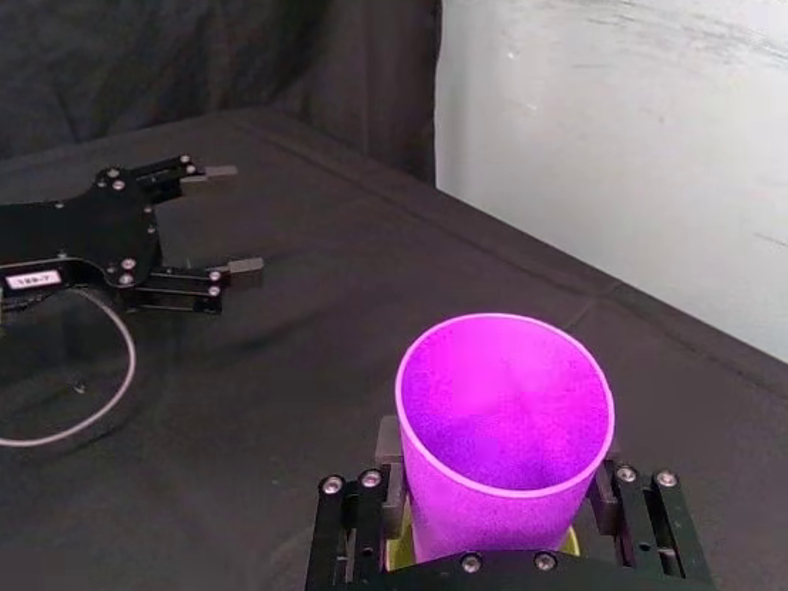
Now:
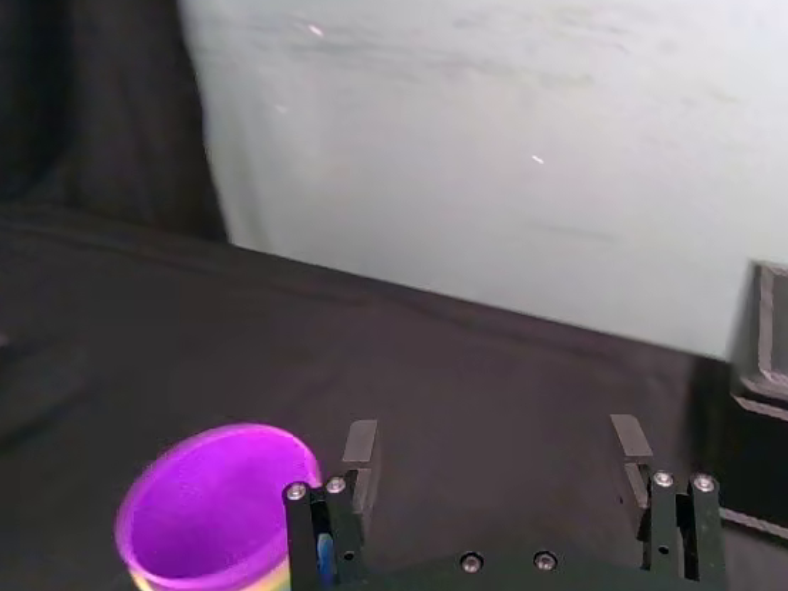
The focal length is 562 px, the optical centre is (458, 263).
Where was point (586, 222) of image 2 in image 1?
out of view
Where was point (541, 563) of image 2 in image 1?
on the gripper
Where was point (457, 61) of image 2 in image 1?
[728, 35]
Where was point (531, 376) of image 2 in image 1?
[762, 432]
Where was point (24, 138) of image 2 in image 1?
[279, 51]
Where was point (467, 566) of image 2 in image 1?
on the gripper
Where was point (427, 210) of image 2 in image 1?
[643, 193]
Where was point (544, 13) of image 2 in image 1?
out of view
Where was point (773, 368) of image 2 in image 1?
out of view
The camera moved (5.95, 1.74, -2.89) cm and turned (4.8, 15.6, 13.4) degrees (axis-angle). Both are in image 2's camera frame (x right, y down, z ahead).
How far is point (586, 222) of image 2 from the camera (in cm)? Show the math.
Same point in image 1: out of view, so can't triangulate
Estimated depth ≈ 68.6 cm
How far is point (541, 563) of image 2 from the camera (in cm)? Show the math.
Same point in image 1: it moves with the camera, so can't triangulate
Estimated depth ≈ 11.8 cm
